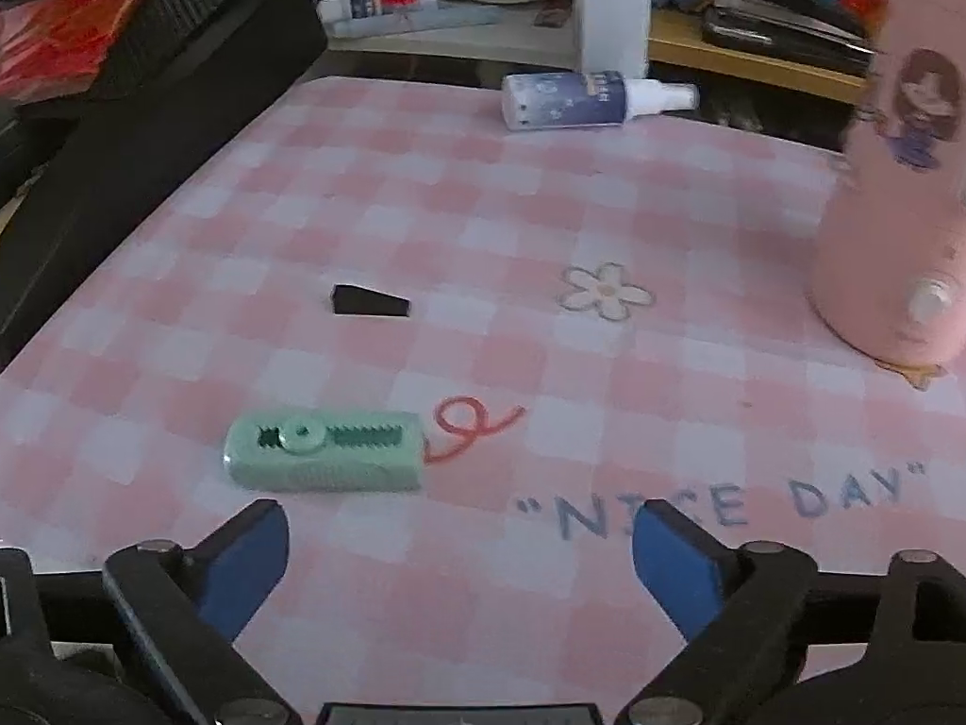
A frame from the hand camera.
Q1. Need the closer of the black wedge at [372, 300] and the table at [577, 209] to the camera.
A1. black wedge

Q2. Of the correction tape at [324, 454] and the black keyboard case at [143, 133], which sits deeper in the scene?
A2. black keyboard case

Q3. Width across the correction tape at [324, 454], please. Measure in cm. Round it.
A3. 3

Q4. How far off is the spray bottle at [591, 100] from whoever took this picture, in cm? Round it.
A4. 38

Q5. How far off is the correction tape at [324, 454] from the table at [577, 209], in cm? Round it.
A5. 19

